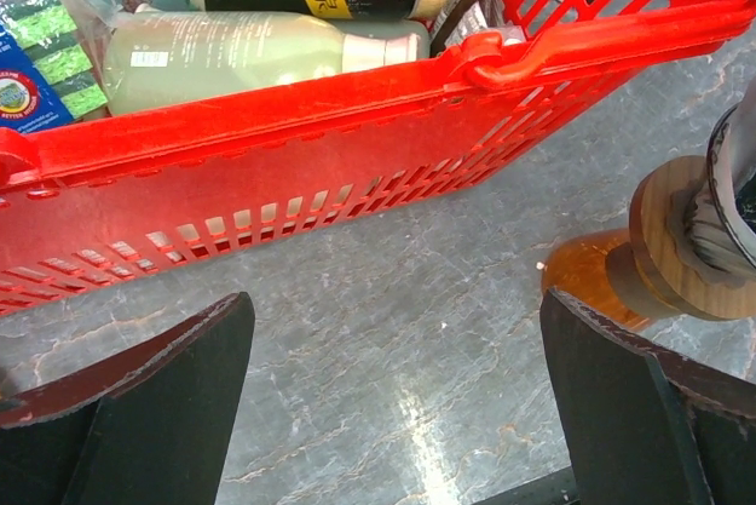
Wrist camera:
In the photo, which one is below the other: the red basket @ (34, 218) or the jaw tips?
The jaw tips.
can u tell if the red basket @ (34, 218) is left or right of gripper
Left.
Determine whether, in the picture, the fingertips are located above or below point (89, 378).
Above.
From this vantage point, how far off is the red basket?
Roughly 19 centimetres.
